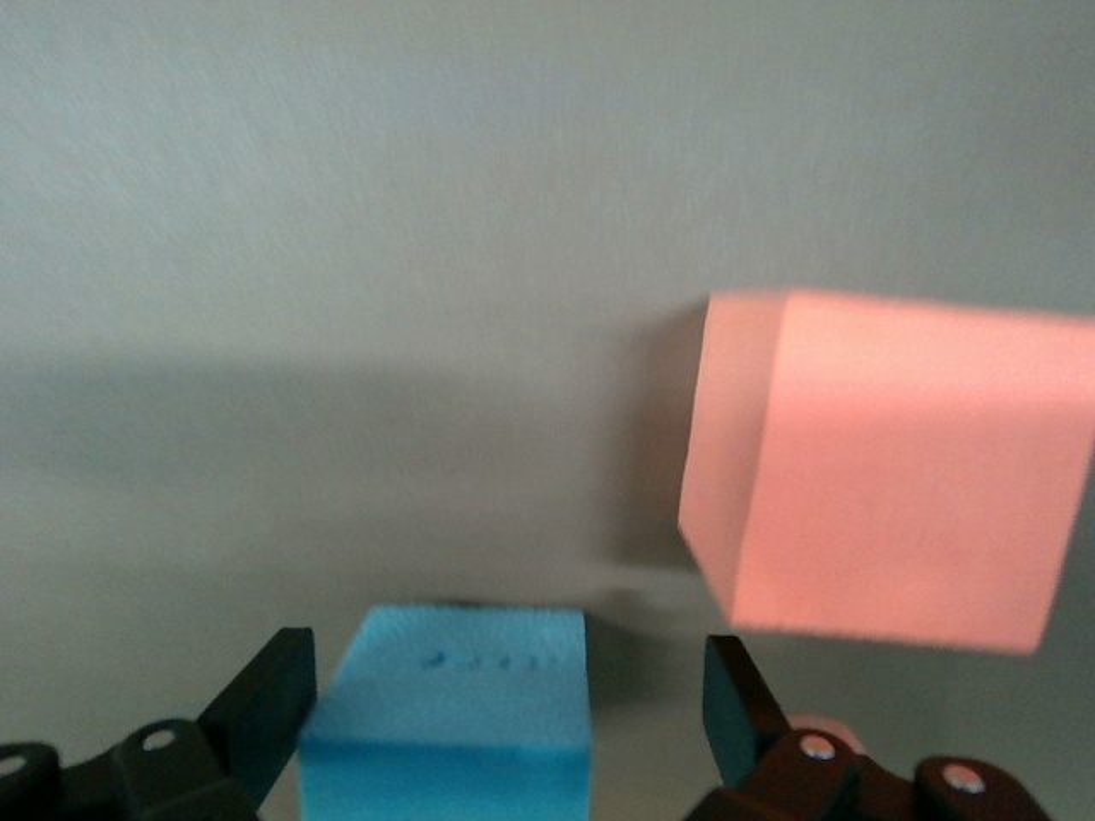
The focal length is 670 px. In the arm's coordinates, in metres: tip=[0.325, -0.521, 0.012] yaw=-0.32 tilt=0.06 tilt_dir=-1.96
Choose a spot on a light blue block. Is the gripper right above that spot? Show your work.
Light blue block: at (449, 700)
Where the gripper would land: (511, 668)
Offset right in the image ~ -0.012 m
Offset up in the image ~ 0.005 m (as if seen from straight overhead; perspective puts the point's pixel below the landing spot)
Image right, in the arm's axes = (cos(yaw), sin(yaw)) = (cos(-0.32), sin(-0.32)) = (0.949, -0.315)
Image up, in the arm's axes = (-sin(yaw), cos(yaw)) = (0.315, 0.949)
Move = offset right * image right + offset up * image up = -0.012 * (0.949, -0.315) + 0.005 * (0.315, 0.949) = (-0.010, 0.009) m
New position = tip + move = (0.325, -0.521) + (-0.010, 0.009) = (0.315, -0.512) m
Length of the move = sqrt((-0.010)**2 + 0.009**2) = 0.013 m
Lined up (within 0.02 m)? 0.013 < 0.02, so yes
